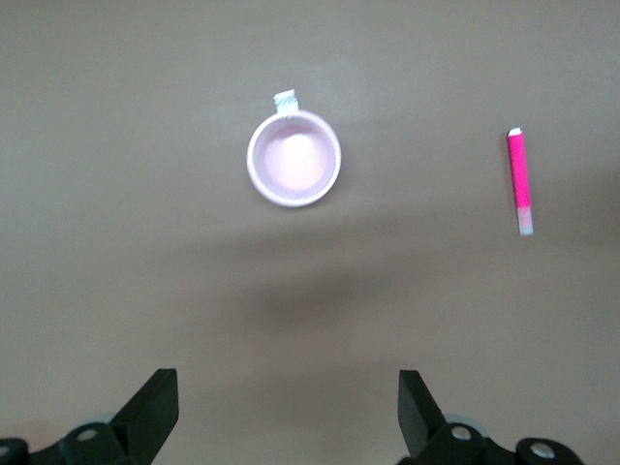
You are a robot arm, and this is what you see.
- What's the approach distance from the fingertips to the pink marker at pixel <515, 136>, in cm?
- roughly 30.2 centimetres
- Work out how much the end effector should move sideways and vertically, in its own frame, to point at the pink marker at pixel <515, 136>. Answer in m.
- right: 0.255 metres, up: 0.158 metres
